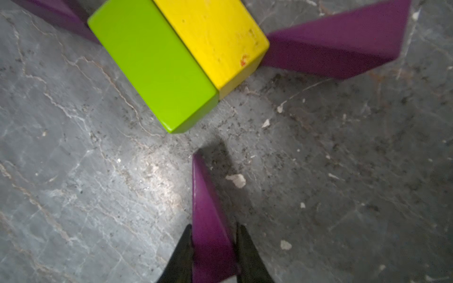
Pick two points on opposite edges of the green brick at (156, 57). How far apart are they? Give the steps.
Physical size ~ 2.9 cm
Edge pixels: (128, 79), (181, 40)
Size in the image = sqrt((181 - 128)**2 + (79 - 40)**2) = 66 px
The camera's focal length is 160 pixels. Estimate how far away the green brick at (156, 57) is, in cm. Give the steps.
Distance = focal length * physical size / size in the image = 160 * 2.9 / 66 = 7.0 cm
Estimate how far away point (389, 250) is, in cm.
10.4
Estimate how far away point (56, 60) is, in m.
0.101
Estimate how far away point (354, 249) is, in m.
0.104
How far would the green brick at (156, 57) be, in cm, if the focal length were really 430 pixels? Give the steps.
Distance = focal length * physical size / size in the image = 430 * 2.9 / 66 = 18.9 cm
